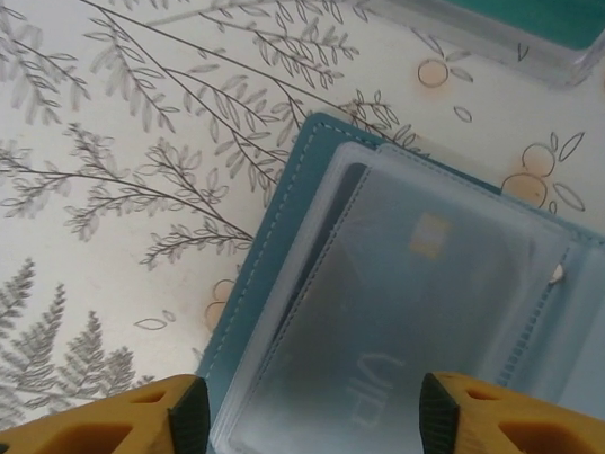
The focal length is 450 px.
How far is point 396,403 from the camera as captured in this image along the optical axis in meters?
0.122

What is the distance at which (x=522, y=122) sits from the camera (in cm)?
12.6

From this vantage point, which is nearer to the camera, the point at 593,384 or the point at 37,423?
the point at 37,423

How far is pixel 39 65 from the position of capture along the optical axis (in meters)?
0.137

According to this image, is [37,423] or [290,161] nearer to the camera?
[37,423]

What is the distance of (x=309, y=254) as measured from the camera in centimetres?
12.5

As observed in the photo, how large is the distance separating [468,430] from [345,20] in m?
0.112

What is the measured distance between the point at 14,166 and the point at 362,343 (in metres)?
0.118

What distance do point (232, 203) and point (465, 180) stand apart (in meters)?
0.067

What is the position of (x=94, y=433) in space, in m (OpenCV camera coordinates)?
(-0.034, 0.033, 0.071)

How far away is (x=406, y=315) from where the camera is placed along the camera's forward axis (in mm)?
121

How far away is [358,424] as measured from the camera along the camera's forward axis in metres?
0.123

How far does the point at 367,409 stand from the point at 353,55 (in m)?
0.102

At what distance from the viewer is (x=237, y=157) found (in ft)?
0.436

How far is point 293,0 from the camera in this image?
0.131 meters

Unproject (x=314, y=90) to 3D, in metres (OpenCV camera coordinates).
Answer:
(0.004, -0.040, 0.131)

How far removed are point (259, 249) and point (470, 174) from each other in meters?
0.065

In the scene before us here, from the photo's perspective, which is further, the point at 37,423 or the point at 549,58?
the point at 549,58

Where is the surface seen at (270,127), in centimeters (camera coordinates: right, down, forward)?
(-0.9, -2.9, 13.2)

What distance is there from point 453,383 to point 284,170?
2.90 inches

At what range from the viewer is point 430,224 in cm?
12.1
